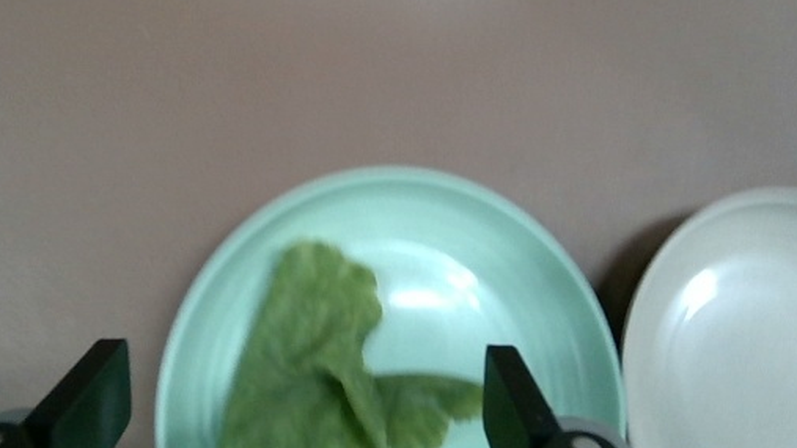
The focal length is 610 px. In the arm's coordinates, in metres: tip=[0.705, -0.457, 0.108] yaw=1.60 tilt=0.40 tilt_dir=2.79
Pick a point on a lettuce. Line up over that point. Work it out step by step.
Lettuce: pixel (310, 404)
Going straight down, the gripper lands at: (288, 355)
Gap right in the picture ≈ 0.009 m
Gap up in the picture ≈ -0.019 m
Picture right, in the arm's axes = (cos(yaw), sin(yaw)) = (cos(1.60), sin(1.60)) = (-0.029, 1.000)
Picture up, in the arm's axes = (-sin(yaw), cos(yaw)) = (-1.000, -0.029)
Move = gap right × picture right + gap up × picture up = 0.009 × (-0.029, 1.000) + (-0.019) × (-1.000, -0.029) = (0.019, 0.010) m
Goal = tip + move = (0.705, -0.457) + (0.019, 0.010) = (0.724, -0.447) m
Length of the move = √(0.019² + 0.010²) = 0.021 m
Already lined up (within 0.02 m)? 0.021 ≥ 0.02, so no
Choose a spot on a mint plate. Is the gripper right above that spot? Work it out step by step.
Mint plate: pixel (499, 263)
Going straight down, the gripper lands at: (288, 355)
Gap right in the picture ≈ 0.096 m
Gap up in the picture ≈ 0.038 m
Picture right, in the arm's axes = (cos(yaw), sin(yaw)) = (cos(1.60), sin(1.60)) = (-0.029, 1.000)
Picture up, in the arm's axes = (-sin(yaw), cos(yaw)) = (-1.000, -0.029)
Move = gap right × picture right + gap up × picture up = 0.096 × (-0.029, 1.000) + 0.038 × (-1.000, -0.029) = (-0.041, 0.095) m
Goal = tip + move = (0.705, -0.457) + (-0.041, 0.095) = (0.664, -0.362) m
Length of the move = √((-0.041)² + 0.095²) = 0.103 m
Lined up (within 0.02 m)? 0.103 ≥ 0.02, so no
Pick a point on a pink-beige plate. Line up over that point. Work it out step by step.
Pink-beige plate: pixel (750, 341)
Going straight down, the gripper lands at: (288, 355)
Gap right in the picture ≈ 0.225 m
Gap up in the picture ≈ -0.001 m
Picture right, in the arm's axes = (cos(yaw), sin(yaw)) = (cos(1.60), sin(1.60)) = (-0.029, 1.000)
Picture up, in the arm's axes = (-sin(yaw), cos(yaw)) = (-1.000, -0.029)
Move = gap right × picture right + gap up × picture up = 0.225 × (-0.029, 1.000) + (-0.001) × (-1.000, -0.029) = (-0.006, 0.225) m
Goal = tip + move = (0.705, -0.457) + (-0.006, 0.225) = (0.699, -0.232) m
Length of the move = √((-0.006)² + 0.225²) = 0.225 m
Already lined up (within 0.02 m)? 0.225 ≥ 0.02, so no
